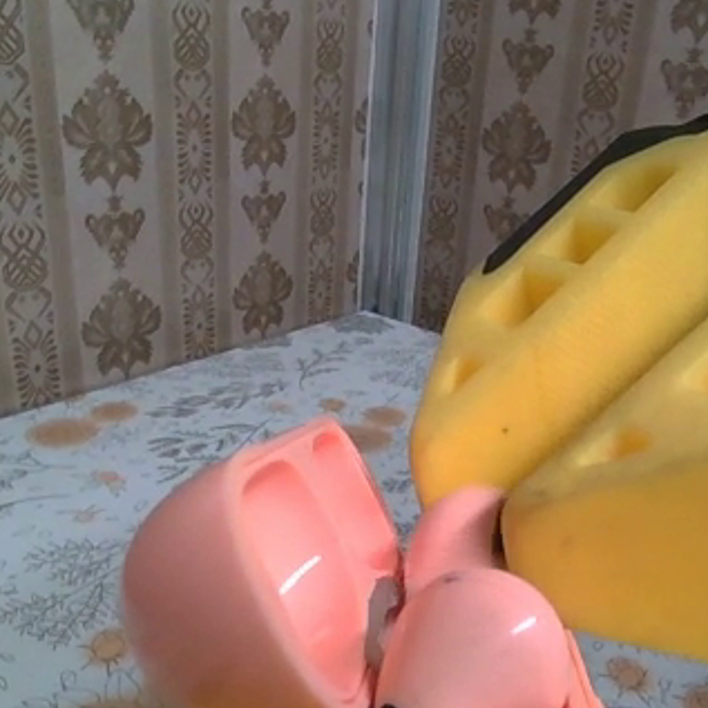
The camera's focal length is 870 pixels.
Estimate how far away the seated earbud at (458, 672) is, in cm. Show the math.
Physical span ≈ 1.5 cm
Edges: (380, 672), (570, 672)
Span in the image = 570 − 380 = 190 px
Depth = focal length × physical span ÷ span in the image = 870 × 1.5 ÷ 190 = 6.9 cm
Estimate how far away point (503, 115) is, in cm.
74.0
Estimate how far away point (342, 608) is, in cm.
7.1
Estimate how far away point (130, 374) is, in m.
0.66
